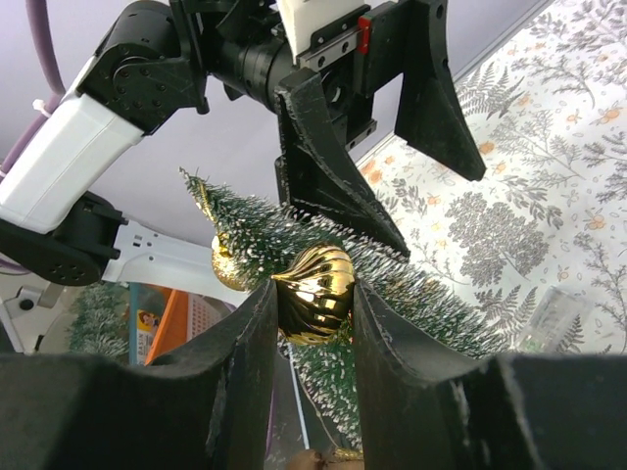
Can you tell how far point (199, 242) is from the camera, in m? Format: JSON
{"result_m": 0.893}
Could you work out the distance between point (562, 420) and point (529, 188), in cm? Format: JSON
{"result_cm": 52.2}
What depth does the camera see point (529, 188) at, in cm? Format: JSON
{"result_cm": 48.2}
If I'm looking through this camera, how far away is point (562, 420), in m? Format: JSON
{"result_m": 0.030}
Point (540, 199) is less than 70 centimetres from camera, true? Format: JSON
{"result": true}
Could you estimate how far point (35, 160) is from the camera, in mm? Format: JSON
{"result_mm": 313}
